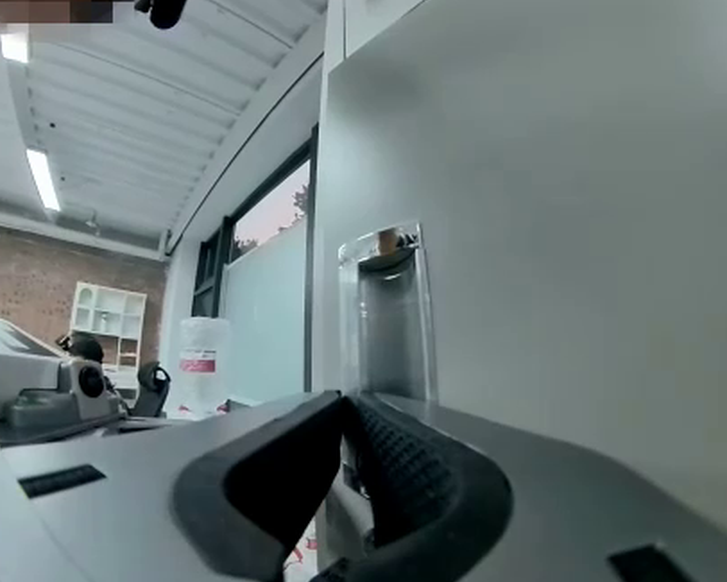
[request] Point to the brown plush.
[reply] can't see any brown plush
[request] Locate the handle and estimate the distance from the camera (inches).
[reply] x=387, y=319, 4.5 inches
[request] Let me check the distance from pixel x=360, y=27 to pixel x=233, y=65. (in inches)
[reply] 72.6
